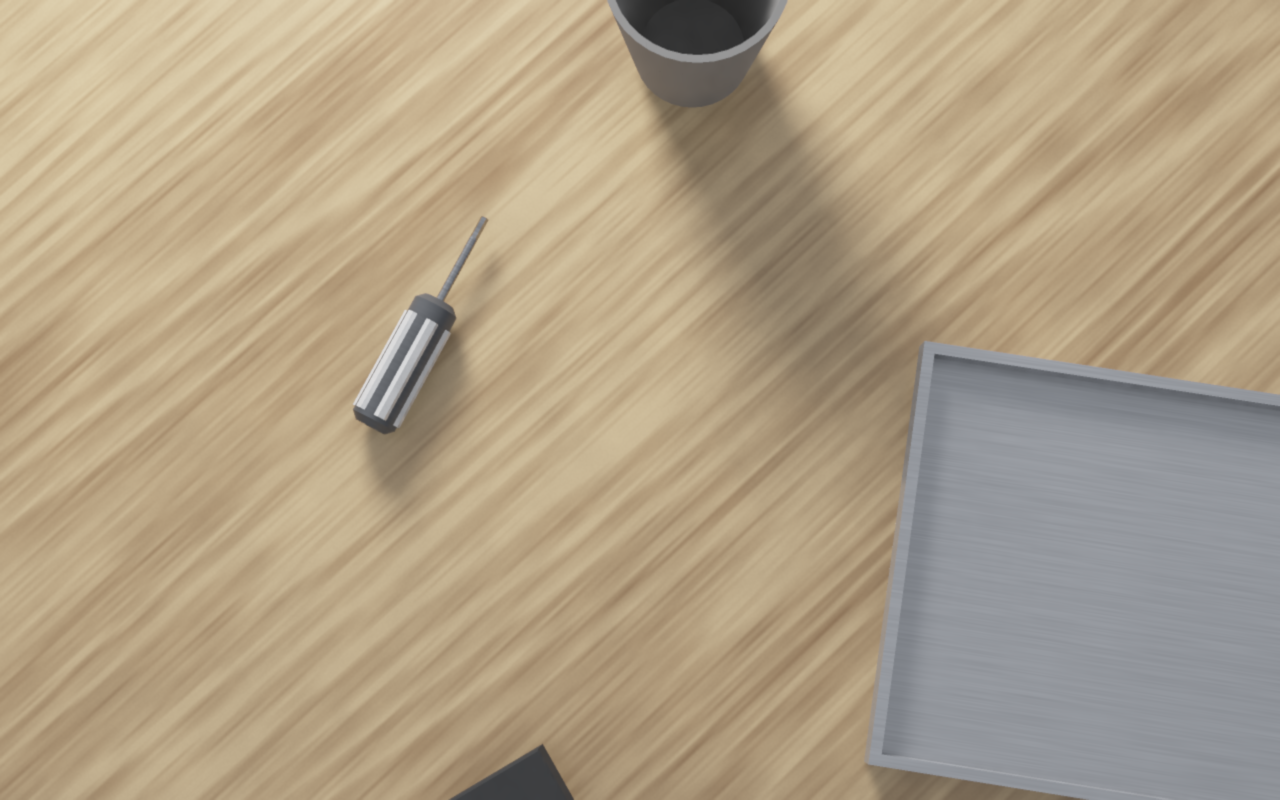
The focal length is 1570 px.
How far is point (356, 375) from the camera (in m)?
0.667
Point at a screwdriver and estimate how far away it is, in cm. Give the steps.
Location: (410, 353)
Endpoints: (370, 427), (485, 217)
Size in pixels = √((485 - 370)² + (427 - 217)²) = 239 px
Actual size ≈ 10.1 cm
Depth = focal length × actual size / size in pixels = 1570 × 10.1 / 239 = 66.3 cm
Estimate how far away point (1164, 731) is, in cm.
64.0
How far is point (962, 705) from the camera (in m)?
0.642
